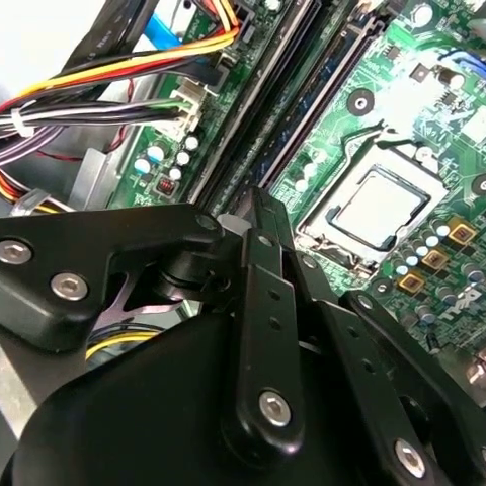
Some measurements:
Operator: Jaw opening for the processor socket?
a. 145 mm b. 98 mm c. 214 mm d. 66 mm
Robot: d.
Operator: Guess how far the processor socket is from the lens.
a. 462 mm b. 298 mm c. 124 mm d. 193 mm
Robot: d.
